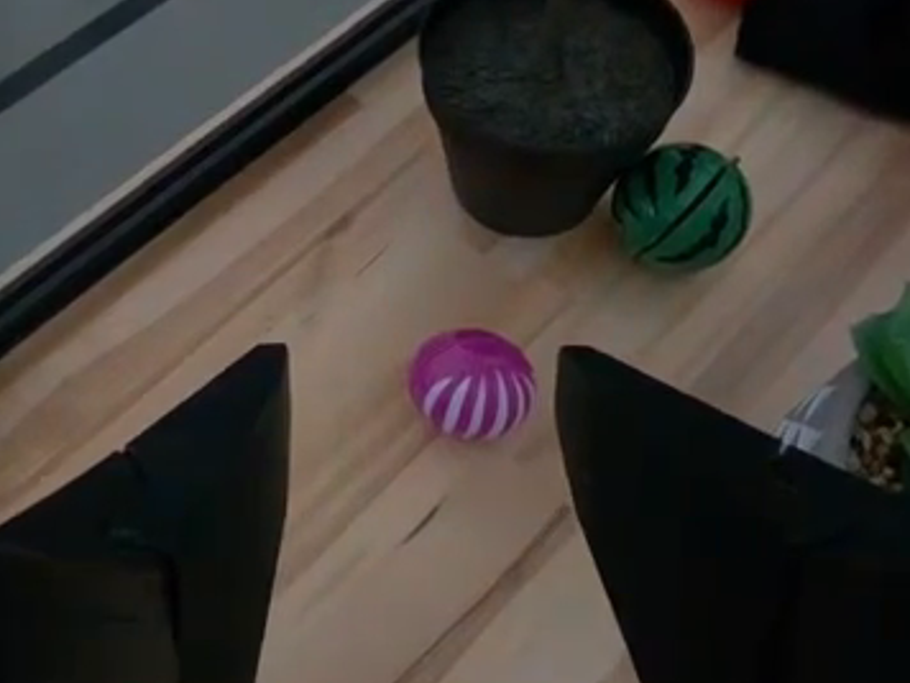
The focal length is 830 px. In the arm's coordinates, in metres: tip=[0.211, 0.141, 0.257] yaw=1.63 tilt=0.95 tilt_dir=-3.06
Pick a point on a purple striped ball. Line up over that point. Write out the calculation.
Purple striped ball: at (474, 387)
Going straight down, the gripper lands at: (407, 677)
Offset right in the picture ≈ 0.031 m
Offset up in the picture ≈ 0.102 m
Picture right, in the arm's axes = (cos(yaw), sin(yaw)) = (cos(1.63), sin(1.63)) = (-0.059, 0.998)
Picture up, in the arm's axes = (-sin(yaw), cos(yaw)) = (-0.998, -0.059)
Move = offset right × picture right + offset up × picture up = 0.031 × (-0.059, 0.998) + 0.102 × (-0.998, -0.059) = (-0.104, 0.025) m
Goal = tip + move = (0.211, 0.141) + (-0.104, 0.025) = (0.107, 0.166) m
Length of the move = √((-0.104)² + 0.025²) = 0.107 m
Lined up before moving (within 0.02 m)? 0.107 ≥ 0.02, so no
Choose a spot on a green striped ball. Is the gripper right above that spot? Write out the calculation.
Green striped ball: at (683, 205)
Going straight down, the gripper lands at: (407, 677)
Offset right in the picture ≈ 0.131 m
Offset up in the picture ≈ 0.181 m
Picture right, in the arm's axes = (cos(yaw), sin(yaw)) = (cos(1.63), sin(1.63)) = (-0.059, 0.998)
Picture up, in the arm's axes = (-sin(yaw), cos(yaw)) = (-0.998, -0.059)
Move = offset right × picture right + offset up × picture up = 0.131 × (-0.059, 0.998) + 0.181 × (-0.998, -0.059) = (-0.188, 0.120) m
Goal = tip + move = (0.211, 0.141) + (-0.188, 0.120) = (0.023, 0.261) m
Length of the move = √((-0.188)² + 0.120²) = 0.223 m
Lined up (within 0.02 m)? 0.223 ≥ 0.02, so no
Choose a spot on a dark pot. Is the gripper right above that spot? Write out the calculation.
Dark pot: at (555, 103)
Going straight down, the gripper lands at: (407, 677)
Offset right in the picture ≈ 0.074 m
Offset up in the picture ≈ 0.217 m
Picture right, in the arm's axes = (cos(yaw), sin(yaw)) = (cos(1.63), sin(1.63)) = (-0.059, 0.998)
Picture up, in the arm's axes = (-sin(yaw), cos(yaw)) = (-0.998, -0.059)
Move = offset right × picture right + offset up × picture up = 0.074 × (-0.059, 0.998) + 0.217 × (-0.998, -0.059) = (-0.221, 0.061) m
Goal = tip + move = (0.211, 0.141) + (-0.221, 0.061) = (-0.010, 0.202) m
Length of the move = √((-0.221)² + 0.061²) = 0.229 m
Lined up (within 0.02 m)? 0.229 ≥ 0.02, so no
